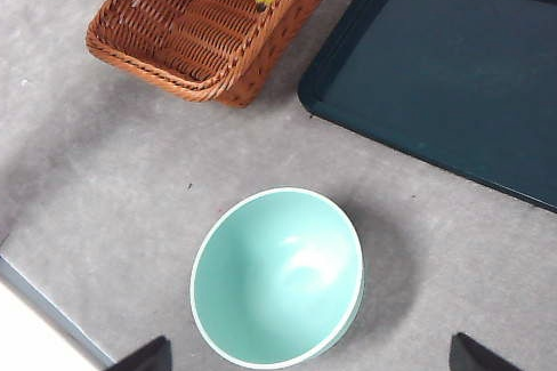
Distance between end-effector fingertips and the dark flat tray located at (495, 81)? [centimeters] Number only.
32.1
How much do the fingers need to go left or right to get in line with the teal bowl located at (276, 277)? [centimeters] Number only. Positive means right.
-2.6
fingertips to the teal bowl, forward component along the gripper's pointing direction only? [centimeters] Number only.
24.1
